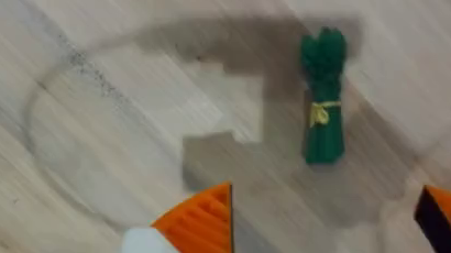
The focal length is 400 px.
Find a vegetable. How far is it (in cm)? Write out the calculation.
Position in the image: (325, 98)
Edge pixels: (323, 28), (323, 164)
Apparent span = 164 − 28 = 136 px
Real span ≈ 10.1 cm
Depth = focal length × real span / apparent span = 400 × 10.1 / 136 = 29.7 cm
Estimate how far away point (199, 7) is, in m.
0.31
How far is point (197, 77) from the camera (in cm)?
31.9
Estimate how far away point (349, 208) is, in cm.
34.5
